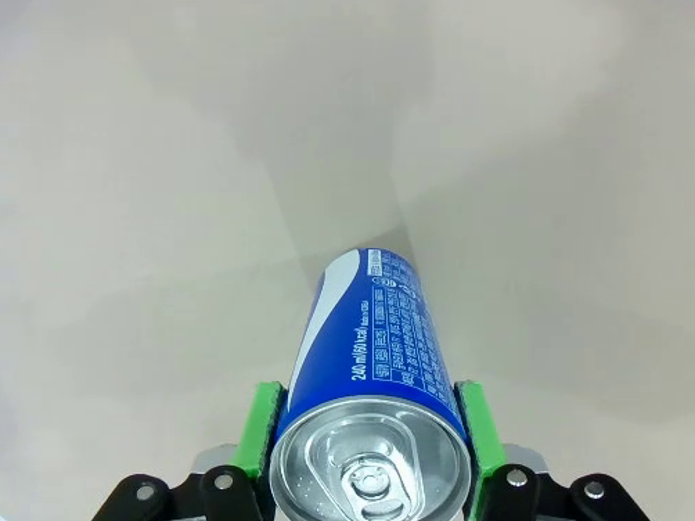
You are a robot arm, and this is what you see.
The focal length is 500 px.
the can at 371,391 depth (from camera): 4.4in
camera-to-surface at 494,467 distance: 4.0in
deeper object, the surface at 417,286 vs the surface at 125,430: the surface at 125,430
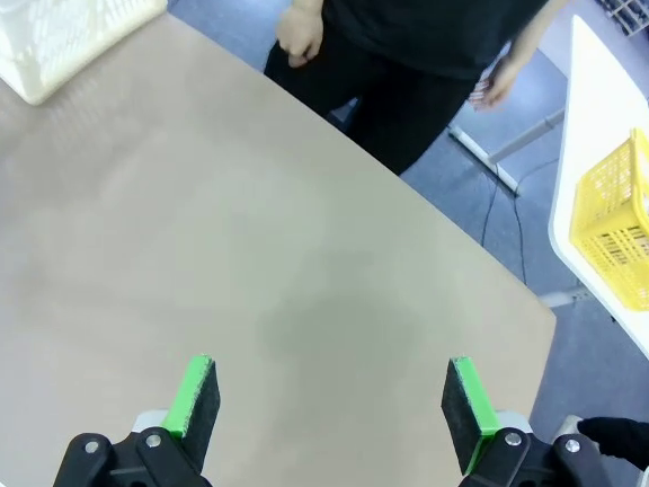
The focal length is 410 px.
the white side table at 592,130 depth (from camera): 34.8in
camera-to-surface at 569,337 distance: 72.8in
deeper object, the surface at 462,205 vs the surface at 85,129: the surface at 462,205
